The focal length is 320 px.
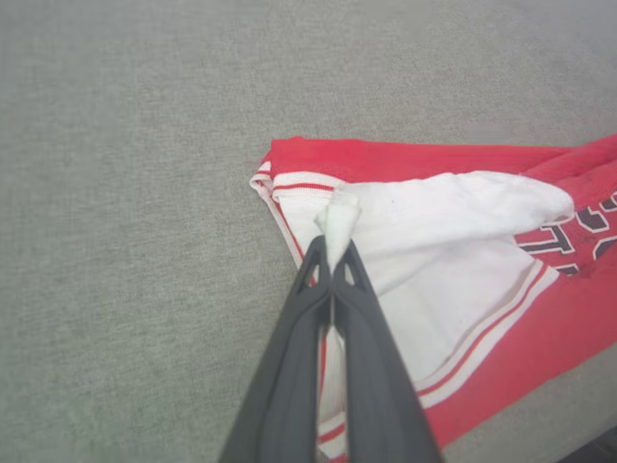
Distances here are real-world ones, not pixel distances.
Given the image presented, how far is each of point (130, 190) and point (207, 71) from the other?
0.11m

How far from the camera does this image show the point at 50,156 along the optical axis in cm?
20.8

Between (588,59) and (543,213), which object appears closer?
(543,213)

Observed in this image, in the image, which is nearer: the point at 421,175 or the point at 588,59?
the point at 421,175

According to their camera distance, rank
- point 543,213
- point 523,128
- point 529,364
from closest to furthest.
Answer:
point 529,364, point 543,213, point 523,128

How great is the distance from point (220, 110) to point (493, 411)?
10.22 inches

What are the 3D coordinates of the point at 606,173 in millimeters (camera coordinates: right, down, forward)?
(241, -47, 224)

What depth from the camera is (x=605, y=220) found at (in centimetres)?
22.2

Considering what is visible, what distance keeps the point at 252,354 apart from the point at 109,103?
0.20 metres

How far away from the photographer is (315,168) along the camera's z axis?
0.673ft

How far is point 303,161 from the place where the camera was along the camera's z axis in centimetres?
20.7

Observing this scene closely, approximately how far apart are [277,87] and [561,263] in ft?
0.81

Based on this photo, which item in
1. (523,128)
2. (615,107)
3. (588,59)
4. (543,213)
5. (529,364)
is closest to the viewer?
(529,364)

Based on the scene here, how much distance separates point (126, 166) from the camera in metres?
0.21

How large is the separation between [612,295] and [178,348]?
11.09 inches

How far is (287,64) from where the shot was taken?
0.26m

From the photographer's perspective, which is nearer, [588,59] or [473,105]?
[473,105]

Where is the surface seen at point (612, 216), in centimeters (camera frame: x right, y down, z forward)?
(24.4, -1.2, 22.3)

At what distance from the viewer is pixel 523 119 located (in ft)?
0.83

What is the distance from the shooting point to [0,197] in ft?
0.64

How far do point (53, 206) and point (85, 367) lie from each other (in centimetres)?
9.4

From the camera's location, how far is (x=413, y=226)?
0.19 m

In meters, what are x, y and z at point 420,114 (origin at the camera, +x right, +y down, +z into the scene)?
(0.090, -0.096, 0.244)
